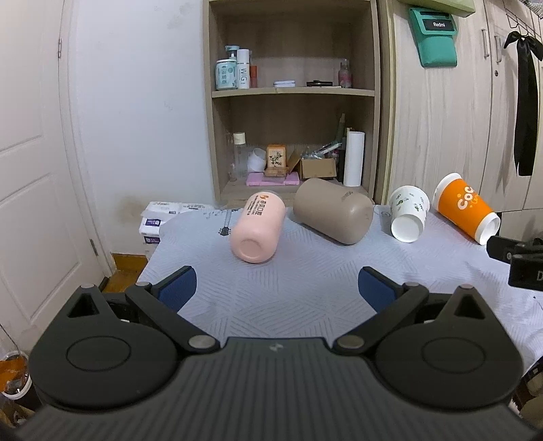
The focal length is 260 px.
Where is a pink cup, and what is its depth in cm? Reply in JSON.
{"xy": [255, 234], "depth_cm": 29.6}
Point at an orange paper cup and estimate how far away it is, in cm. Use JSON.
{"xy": [455, 199], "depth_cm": 37.1}
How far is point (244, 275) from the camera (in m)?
0.299
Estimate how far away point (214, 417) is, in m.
0.035
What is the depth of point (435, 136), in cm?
60.0
